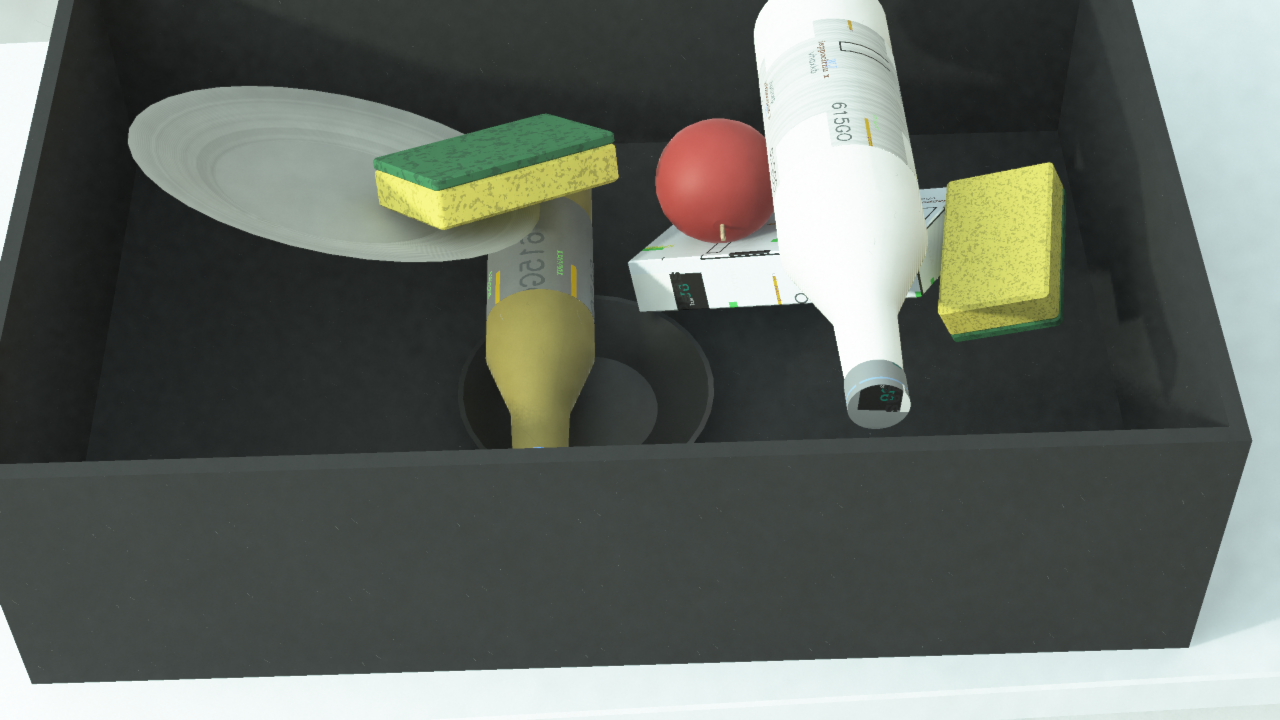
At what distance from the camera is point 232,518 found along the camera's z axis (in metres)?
1.049

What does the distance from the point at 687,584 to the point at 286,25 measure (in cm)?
45.2

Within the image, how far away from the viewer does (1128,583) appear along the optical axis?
111.0cm

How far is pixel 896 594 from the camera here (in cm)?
111.1

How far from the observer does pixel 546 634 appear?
1.129 metres

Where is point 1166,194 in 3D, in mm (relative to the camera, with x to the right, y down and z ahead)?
(270, -85, 1138)

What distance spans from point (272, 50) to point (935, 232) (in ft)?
1.386

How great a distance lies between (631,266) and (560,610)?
0.234m

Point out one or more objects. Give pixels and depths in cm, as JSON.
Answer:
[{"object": "sponge", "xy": [1003, 253], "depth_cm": 117.6}, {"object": "plate", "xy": [304, 171], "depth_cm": 123.8}]

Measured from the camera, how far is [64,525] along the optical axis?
1.049 meters

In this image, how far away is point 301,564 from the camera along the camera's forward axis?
3.537 ft

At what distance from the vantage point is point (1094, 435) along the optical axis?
1031mm

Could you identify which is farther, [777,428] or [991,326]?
[777,428]

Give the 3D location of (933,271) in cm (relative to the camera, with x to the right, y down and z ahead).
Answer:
(15.9, -4.8, 120.3)

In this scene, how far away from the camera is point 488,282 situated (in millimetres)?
1247

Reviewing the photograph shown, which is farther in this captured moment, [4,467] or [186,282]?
[186,282]

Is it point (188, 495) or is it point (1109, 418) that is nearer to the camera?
point (188, 495)

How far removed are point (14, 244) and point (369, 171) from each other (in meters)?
0.219
